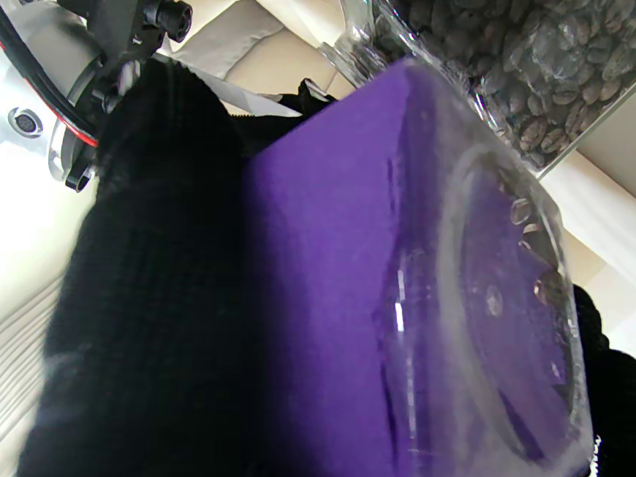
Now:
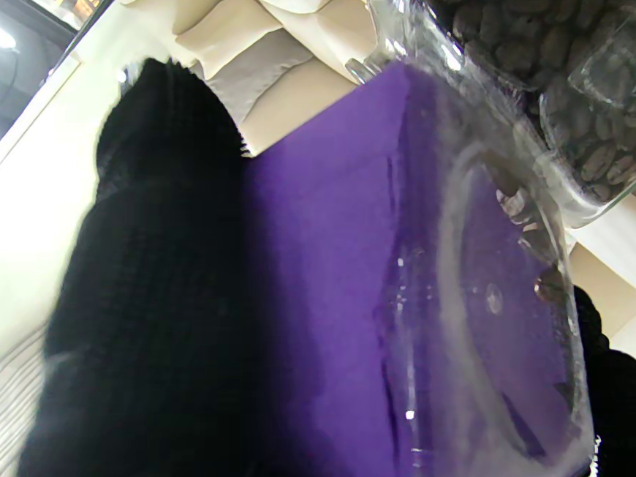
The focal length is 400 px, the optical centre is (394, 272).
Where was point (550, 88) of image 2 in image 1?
[490, 73]
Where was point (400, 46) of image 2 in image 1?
[365, 33]
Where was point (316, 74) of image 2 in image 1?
[287, 45]
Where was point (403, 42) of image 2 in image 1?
[368, 30]
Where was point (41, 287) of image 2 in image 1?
[15, 268]
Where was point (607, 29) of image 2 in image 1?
[534, 23]
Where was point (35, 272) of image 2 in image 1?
[8, 254]
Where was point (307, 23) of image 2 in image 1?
out of view
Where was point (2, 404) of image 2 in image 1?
out of view
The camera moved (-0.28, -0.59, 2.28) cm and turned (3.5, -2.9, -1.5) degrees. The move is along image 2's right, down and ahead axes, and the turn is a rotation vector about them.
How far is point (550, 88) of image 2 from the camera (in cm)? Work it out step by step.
Match in image 1: (490, 73)
Lens distortion: small
With the camera's turn undone = (490, 73) rotated by (-3.5, 2.9, 1.5) degrees = (514, 103)
Parallax in x = 514 - 550 = -36 px
Pixels from centre = 514 - 394 = 120 px
Depth = (focal length * move right - pixels from centre * move ahead) / parallax = (400 * (-0.28) - 120 * 2.28) / (-36) = (-112 - 273.6) / (-36) = -385.6 / (-36) = 10.7 cm
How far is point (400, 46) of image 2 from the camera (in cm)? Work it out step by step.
Match in image 1: (365, 33)
Lens distortion: small
With the camera's turn undone = (365, 33) rotated by (-3.5, 2.9, 1.5) degrees = (392, 65)
Parallax in y = 65 - 46 = 19 px
Pixels from centre = 65 - 272 = -207 px
Depth = (focal length * move down - pixels from centre * move ahead) / parallax = (400 * (-0.59) - (-207) * 2.28) / 19 = (-236 - (-471.96)) / 19 = 235.96 / 19 = 12.4 cm
